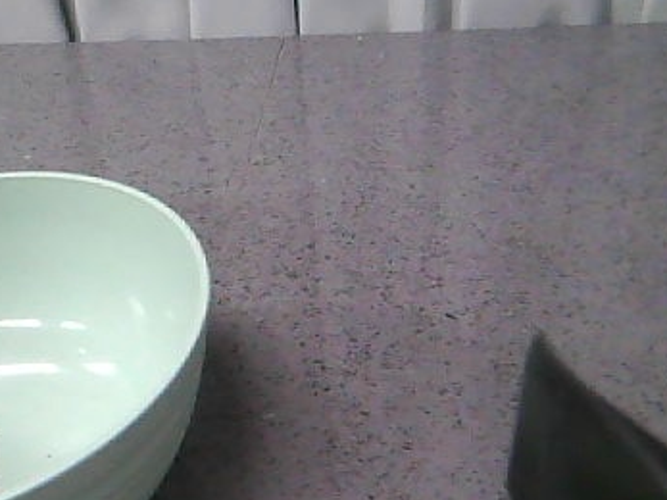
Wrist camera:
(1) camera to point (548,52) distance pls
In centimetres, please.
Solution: 72 centimetres
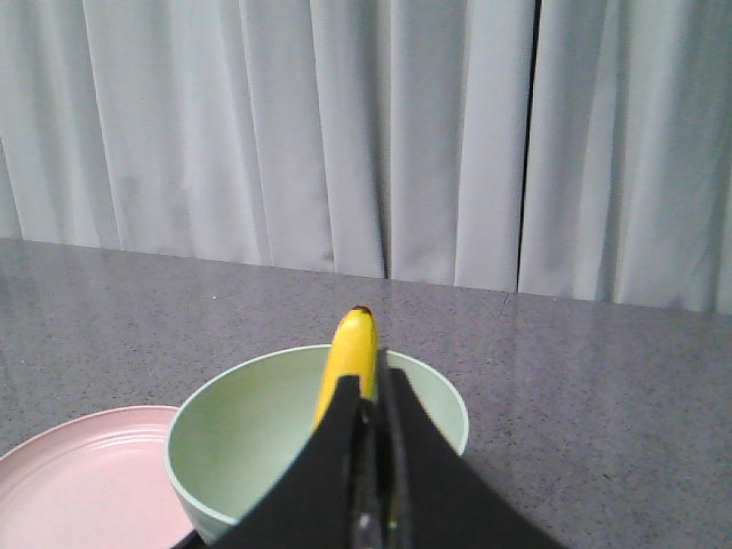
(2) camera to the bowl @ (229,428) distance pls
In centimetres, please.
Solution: 43 centimetres
